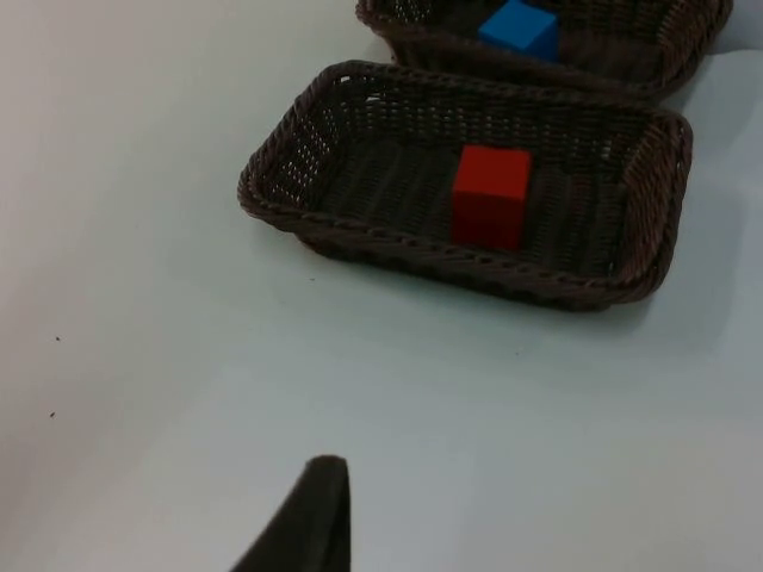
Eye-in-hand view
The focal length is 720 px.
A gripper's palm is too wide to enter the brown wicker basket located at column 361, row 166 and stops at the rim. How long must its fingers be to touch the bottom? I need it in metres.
Approximately 0.050 meters.
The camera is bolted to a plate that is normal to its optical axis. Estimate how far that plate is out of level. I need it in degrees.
Approximately 42 degrees.
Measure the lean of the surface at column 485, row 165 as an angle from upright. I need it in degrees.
Approximately 89 degrees.
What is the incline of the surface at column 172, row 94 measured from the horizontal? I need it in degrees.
Approximately 0 degrees.
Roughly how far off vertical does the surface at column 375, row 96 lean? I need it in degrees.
Approximately 22 degrees.
